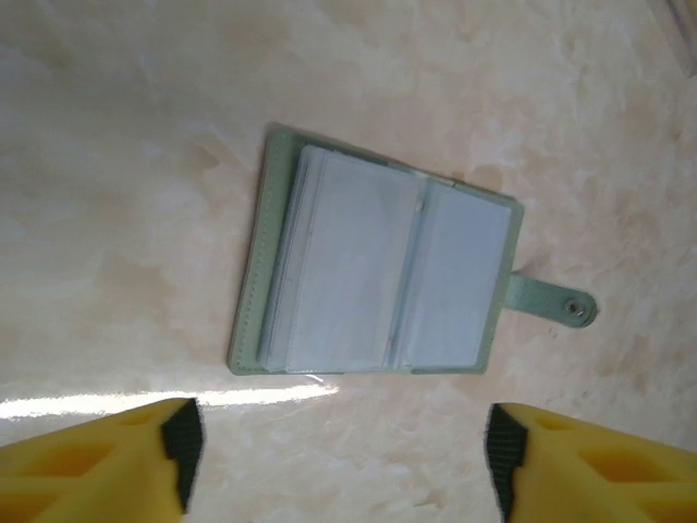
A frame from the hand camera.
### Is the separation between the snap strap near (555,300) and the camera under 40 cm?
Yes.

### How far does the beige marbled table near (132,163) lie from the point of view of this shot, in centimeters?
15.1 cm.

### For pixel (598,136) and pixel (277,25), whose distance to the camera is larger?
Pixel (598,136).

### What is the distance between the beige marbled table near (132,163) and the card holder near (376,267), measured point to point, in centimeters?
11.0 cm.

